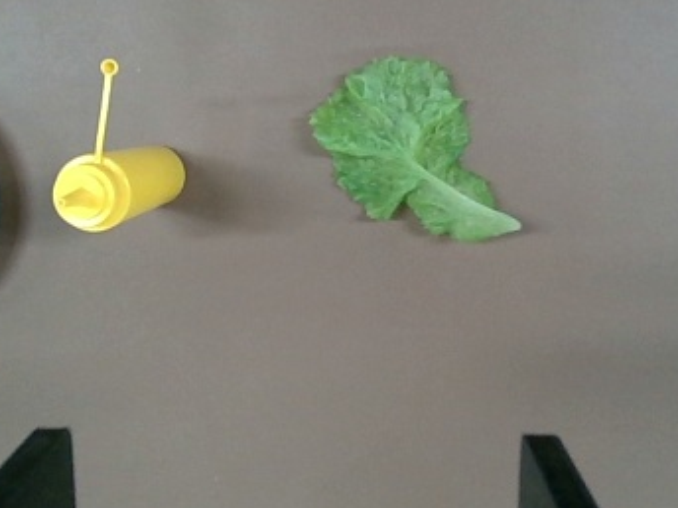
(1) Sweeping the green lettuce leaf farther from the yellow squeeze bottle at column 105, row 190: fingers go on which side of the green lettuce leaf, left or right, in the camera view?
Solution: left
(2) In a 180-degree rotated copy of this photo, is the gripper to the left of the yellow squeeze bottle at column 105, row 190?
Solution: yes
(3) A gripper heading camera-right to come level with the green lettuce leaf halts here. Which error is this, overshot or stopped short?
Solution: stopped short
